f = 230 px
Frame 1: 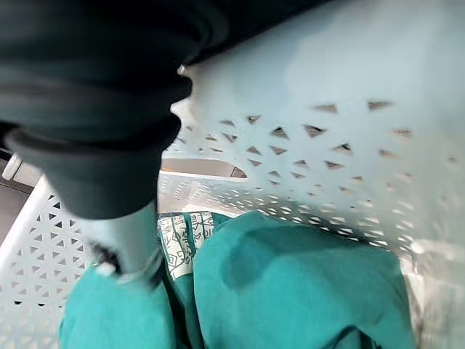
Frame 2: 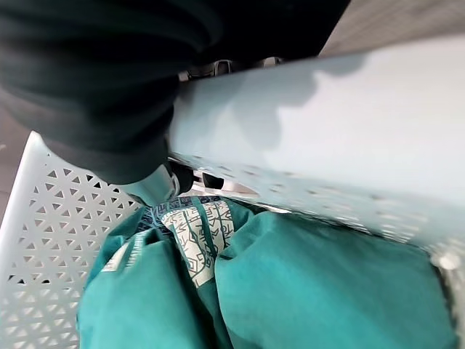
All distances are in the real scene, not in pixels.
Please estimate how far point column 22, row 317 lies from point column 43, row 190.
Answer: The real-world distance between point column 22, row 317 and point column 43, row 190 is approximately 9.9 cm.
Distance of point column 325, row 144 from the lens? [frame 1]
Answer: Point column 325, row 144 appears at a camera distance of 7.2 cm.
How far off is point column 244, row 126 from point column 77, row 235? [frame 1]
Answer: The distance separating point column 77, row 235 and point column 244, row 126 is roughly 18.7 cm.
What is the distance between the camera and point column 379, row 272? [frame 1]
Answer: The z-distance from the camera to point column 379, row 272 is 10.9 cm.
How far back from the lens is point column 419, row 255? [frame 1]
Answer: Along the camera's viewing axis, point column 419, row 255 is 10.4 cm out.
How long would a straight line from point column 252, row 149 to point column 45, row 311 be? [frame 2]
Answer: Point column 252, row 149 and point column 45, row 311 are 22.0 cm apart.
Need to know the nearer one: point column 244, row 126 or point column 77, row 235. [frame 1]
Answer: Point column 244, row 126 and point column 77, row 235 differ in depth, and the closer of them is point column 244, row 126.
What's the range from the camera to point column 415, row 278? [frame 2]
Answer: Point column 415, row 278 lies at roughly 10.9 cm from the camera.
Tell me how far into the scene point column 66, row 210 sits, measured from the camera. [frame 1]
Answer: The z-distance from the camera to point column 66, row 210 is 6.9 cm.
